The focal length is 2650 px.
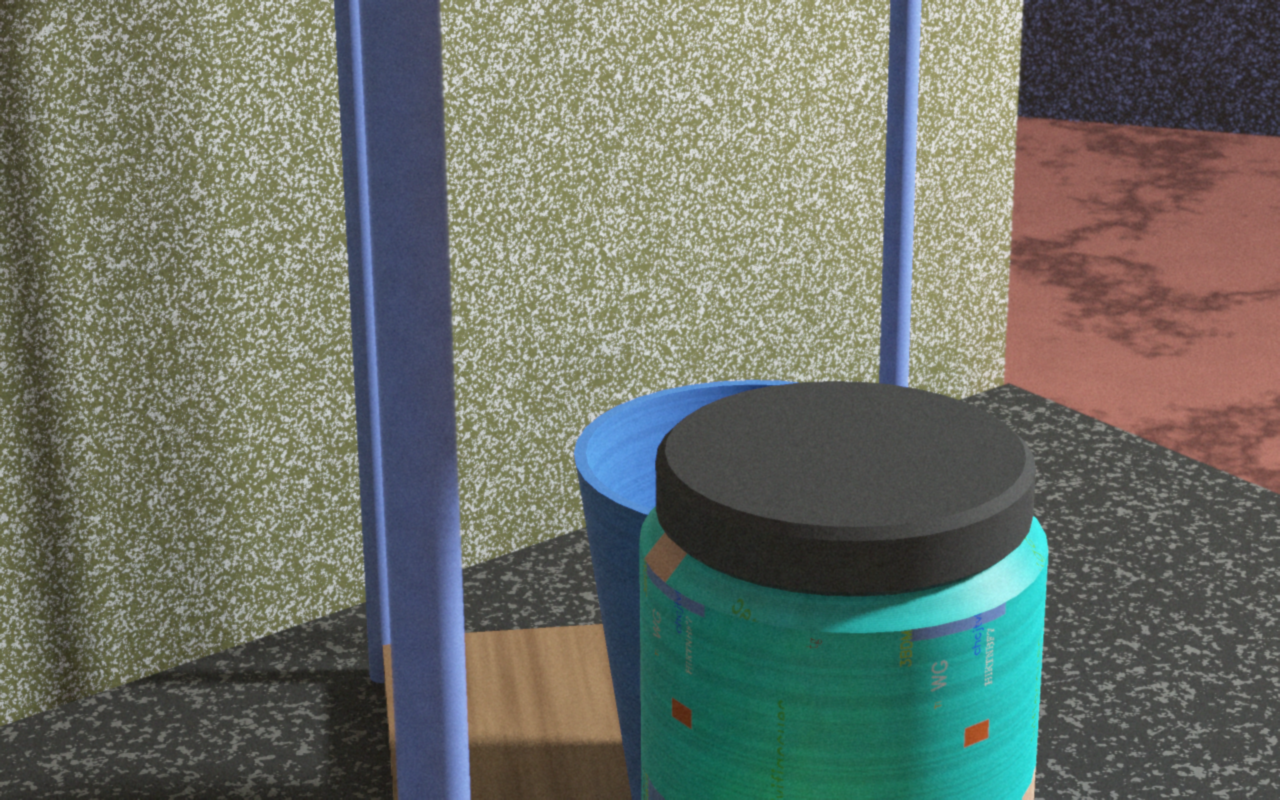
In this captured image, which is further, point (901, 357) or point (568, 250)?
point (568, 250)

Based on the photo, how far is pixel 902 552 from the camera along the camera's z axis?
0.507 m

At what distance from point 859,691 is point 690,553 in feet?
0.142

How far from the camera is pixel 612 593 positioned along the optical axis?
2.117 ft

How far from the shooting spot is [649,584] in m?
0.538

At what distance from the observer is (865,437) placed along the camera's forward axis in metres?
0.545

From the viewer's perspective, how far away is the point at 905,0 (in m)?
0.720

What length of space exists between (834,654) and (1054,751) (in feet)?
0.815

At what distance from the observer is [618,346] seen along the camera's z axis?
882mm

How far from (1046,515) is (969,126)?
0.156m

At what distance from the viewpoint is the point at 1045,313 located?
9.254 feet

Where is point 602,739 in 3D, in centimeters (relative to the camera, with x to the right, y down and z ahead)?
(-1.0, 9.3, 72.4)

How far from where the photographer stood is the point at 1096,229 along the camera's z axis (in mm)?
3070

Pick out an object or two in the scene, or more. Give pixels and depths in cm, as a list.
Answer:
- jar (841, 600): 51.1 cm

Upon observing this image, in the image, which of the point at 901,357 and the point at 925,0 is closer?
the point at 901,357

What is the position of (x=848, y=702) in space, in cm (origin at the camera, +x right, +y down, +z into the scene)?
(4.1, 5.9, 51.5)

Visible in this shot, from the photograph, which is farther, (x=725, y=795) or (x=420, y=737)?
(x=725, y=795)
